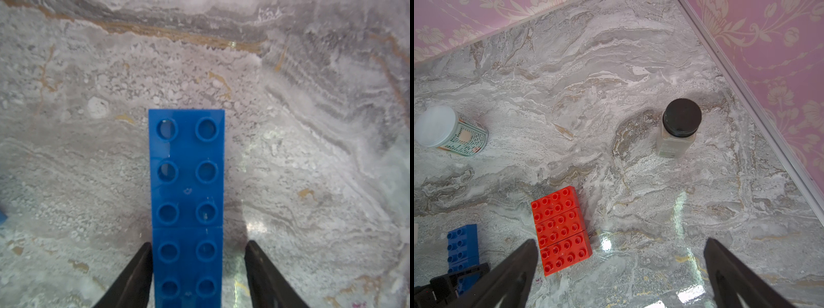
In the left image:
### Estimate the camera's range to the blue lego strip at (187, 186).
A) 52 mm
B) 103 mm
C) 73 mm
C)

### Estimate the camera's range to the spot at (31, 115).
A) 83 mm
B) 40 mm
A)

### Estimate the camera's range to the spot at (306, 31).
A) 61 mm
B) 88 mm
B)

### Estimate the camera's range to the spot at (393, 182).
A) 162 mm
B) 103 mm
B)

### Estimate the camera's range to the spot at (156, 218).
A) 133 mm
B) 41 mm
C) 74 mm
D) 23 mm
C)

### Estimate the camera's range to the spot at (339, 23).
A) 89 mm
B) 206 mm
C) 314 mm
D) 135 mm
A)

